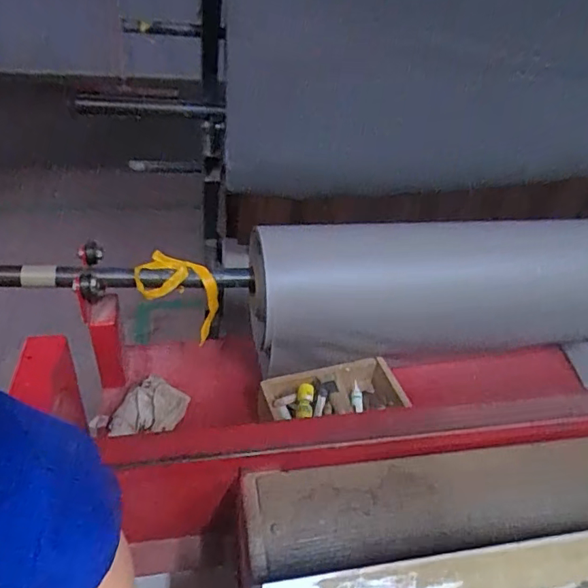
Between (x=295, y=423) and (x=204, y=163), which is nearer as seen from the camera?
(x=295, y=423)

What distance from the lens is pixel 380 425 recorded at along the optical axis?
0.565 meters

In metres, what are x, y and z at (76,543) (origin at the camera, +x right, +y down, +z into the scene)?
(-0.119, 0.137, 0.284)

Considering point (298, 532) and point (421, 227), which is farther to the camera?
point (421, 227)

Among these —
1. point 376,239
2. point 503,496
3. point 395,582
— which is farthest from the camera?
point 376,239

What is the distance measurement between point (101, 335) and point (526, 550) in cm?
65.3

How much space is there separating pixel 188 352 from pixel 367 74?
0.618 metres

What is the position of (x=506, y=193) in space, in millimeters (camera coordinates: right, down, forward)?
(448, -211, 1092)

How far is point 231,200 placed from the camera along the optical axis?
1336 mm

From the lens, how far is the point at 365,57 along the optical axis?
49.6 cm

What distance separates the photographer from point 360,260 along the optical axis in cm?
83.2

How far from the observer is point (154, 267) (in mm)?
809

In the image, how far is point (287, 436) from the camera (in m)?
0.543

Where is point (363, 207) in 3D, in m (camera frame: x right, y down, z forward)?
(0.154, -0.192, 1.146)

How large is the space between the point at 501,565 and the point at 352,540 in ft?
0.501

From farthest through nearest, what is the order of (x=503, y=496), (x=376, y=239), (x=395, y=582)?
(x=376, y=239)
(x=503, y=496)
(x=395, y=582)

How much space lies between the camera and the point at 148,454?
52.3 centimetres

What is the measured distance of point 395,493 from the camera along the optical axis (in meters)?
0.607

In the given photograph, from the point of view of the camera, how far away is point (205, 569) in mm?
672

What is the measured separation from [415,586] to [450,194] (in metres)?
0.820

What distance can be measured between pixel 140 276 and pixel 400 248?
0.417 meters

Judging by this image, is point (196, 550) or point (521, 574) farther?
point (196, 550)

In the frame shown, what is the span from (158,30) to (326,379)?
1.288 metres
